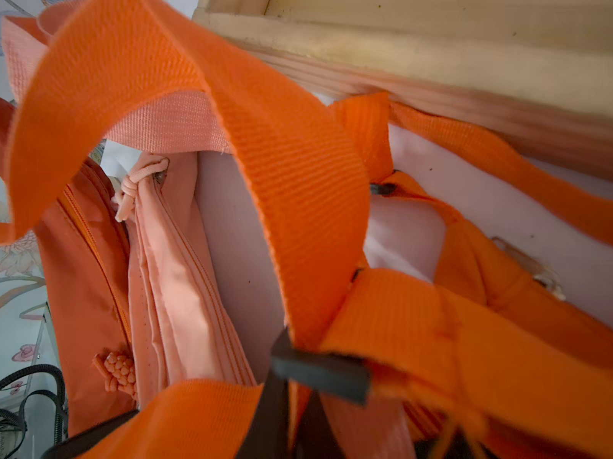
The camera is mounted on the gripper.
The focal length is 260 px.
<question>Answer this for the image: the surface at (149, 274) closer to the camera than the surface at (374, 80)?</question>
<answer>no</answer>
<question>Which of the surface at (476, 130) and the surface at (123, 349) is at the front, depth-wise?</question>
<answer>the surface at (476, 130)</answer>
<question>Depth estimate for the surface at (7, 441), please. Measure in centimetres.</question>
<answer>about 53.2 centimeters</answer>
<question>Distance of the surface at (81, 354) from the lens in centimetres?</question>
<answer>about 21.3 centimeters</answer>
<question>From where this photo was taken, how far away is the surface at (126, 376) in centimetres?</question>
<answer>about 20.0 centimeters</answer>
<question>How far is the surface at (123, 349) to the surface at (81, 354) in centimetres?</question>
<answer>about 3.7 centimeters</answer>
